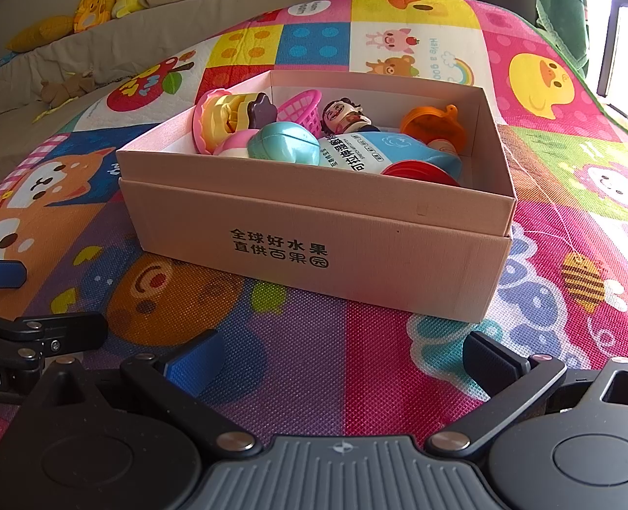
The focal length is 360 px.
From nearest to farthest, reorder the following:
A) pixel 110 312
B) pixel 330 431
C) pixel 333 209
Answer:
pixel 330 431 → pixel 333 209 → pixel 110 312

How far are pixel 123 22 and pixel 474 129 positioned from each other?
4.820 ft

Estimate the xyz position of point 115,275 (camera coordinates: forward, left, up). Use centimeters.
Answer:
(19.9, 12.2, -1.3)

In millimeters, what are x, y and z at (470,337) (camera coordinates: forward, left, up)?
(127, -59, -32)

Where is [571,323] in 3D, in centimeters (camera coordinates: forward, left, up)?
(15.2, -13.2, -3.7)

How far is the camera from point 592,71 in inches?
86.55

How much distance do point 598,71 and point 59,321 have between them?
363.7 cm

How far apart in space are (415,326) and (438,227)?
0.05m

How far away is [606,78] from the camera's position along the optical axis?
206.6 centimetres

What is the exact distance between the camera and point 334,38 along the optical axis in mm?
452

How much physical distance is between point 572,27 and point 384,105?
4.362 feet

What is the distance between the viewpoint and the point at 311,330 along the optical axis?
0.17 meters

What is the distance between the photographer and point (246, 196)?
15.9 cm

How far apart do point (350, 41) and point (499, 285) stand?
420mm

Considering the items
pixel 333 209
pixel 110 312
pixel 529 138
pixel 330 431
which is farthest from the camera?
pixel 529 138

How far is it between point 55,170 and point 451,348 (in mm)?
441

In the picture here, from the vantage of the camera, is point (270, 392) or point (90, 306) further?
point (90, 306)

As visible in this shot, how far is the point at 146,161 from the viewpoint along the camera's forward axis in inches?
6.67

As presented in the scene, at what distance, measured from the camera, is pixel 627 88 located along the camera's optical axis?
1.80 meters

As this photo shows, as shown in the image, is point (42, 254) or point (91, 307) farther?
point (42, 254)

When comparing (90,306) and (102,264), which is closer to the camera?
(90,306)

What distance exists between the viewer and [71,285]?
19.3cm

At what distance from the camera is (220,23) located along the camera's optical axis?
1.05 metres
